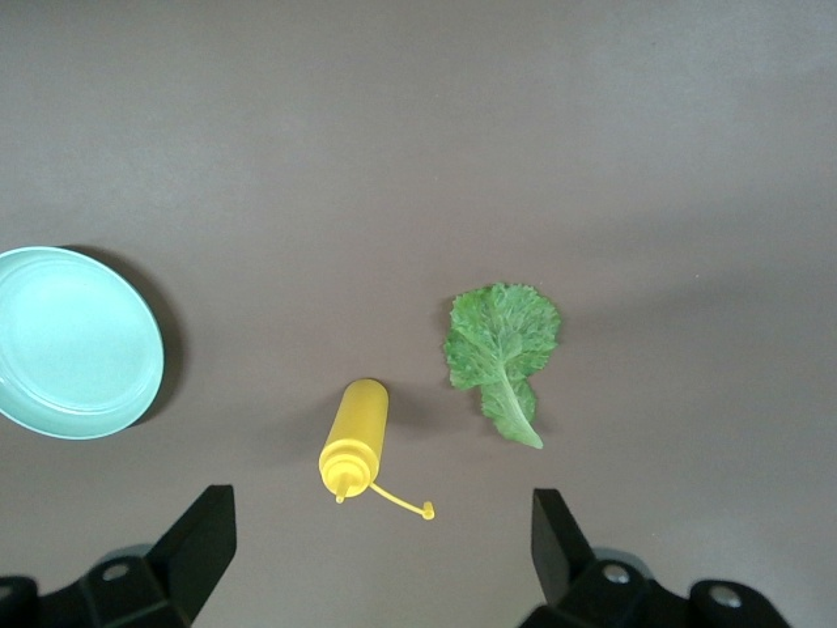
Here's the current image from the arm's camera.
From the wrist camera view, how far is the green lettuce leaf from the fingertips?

Approx. 346 mm

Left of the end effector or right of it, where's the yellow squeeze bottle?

Left

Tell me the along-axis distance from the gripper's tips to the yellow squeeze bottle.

Approx. 216 mm

